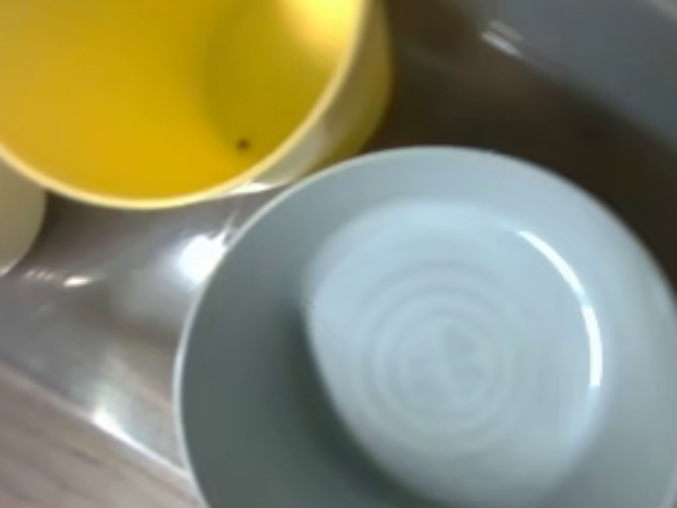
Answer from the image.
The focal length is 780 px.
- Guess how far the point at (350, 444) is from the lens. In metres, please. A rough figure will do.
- 0.23 m
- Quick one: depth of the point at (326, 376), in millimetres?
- 233 mm
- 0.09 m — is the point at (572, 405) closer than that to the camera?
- no
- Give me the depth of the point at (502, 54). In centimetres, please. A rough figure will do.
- 22 cm
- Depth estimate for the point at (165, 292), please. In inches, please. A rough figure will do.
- 10 in
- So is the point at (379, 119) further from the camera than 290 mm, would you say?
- no
